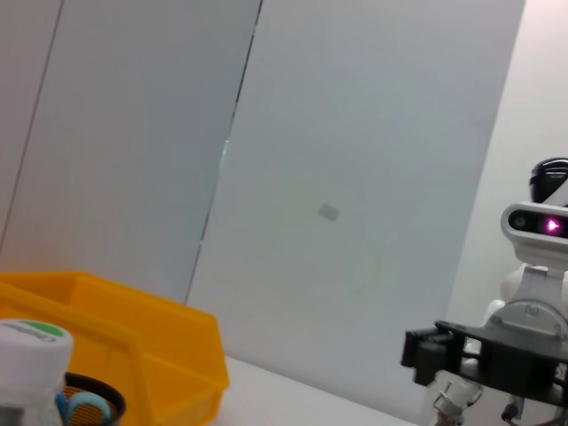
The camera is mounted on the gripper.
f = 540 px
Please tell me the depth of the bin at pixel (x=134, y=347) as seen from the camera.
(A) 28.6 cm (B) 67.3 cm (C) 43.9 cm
(C)
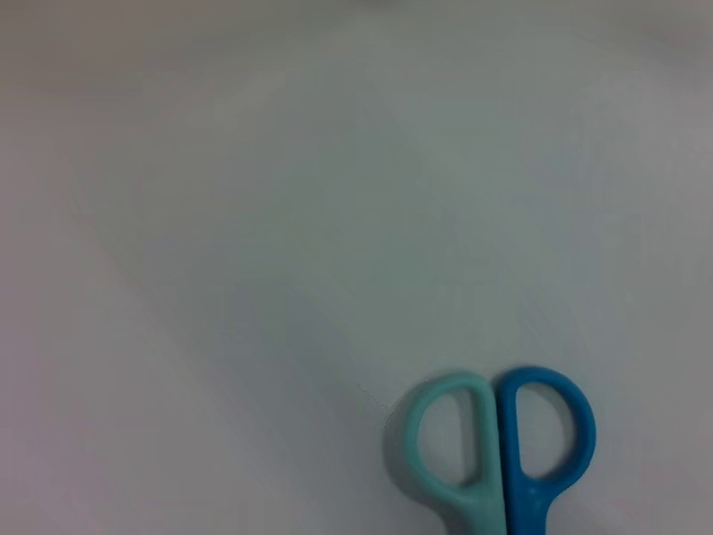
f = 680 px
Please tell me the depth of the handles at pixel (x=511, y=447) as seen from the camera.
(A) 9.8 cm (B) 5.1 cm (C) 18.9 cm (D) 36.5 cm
(C)
